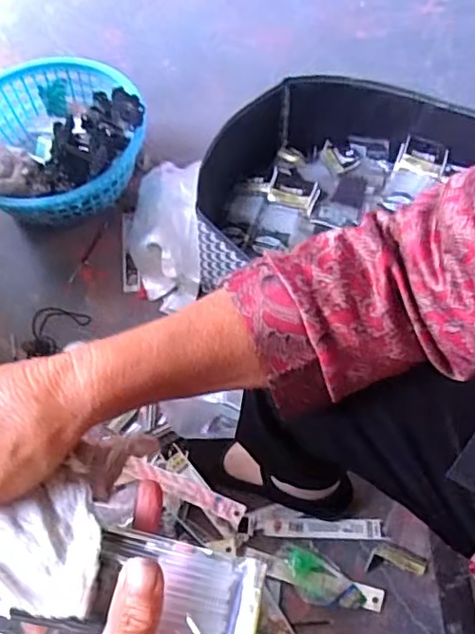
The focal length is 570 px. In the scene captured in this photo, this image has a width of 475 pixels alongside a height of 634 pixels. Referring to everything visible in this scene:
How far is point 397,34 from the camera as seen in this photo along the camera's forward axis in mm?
1264

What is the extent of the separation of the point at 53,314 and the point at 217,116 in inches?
22.12

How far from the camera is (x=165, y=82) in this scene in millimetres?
1255

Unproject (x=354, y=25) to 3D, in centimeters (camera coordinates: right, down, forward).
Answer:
(23.9, -58.2, 127.1)

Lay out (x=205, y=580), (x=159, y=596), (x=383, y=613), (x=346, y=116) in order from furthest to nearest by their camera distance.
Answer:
1. (x=346, y=116)
2. (x=383, y=613)
3. (x=205, y=580)
4. (x=159, y=596)

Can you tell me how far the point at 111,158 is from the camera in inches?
38.46

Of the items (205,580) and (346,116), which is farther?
(346,116)

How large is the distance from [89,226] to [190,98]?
388 millimetres

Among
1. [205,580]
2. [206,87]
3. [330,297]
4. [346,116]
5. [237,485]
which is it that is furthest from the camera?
[206,87]

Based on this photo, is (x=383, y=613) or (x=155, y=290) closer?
(x=383, y=613)

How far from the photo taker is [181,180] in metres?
0.994

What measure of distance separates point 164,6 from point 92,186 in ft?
2.149

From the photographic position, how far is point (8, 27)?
1.358 meters

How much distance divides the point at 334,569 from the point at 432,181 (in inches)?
23.69

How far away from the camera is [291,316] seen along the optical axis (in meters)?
0.285

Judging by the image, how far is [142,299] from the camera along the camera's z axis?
3.080 feet

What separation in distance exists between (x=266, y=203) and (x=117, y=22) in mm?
669

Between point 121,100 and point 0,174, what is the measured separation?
22.5 cm

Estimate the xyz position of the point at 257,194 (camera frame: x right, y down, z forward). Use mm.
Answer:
(30, -178, 904)

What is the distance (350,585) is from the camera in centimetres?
67.7

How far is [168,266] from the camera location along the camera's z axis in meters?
0.929

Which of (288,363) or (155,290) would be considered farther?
(155,290)

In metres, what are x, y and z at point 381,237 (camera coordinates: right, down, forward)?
(0.072, -0.037, 0.297)
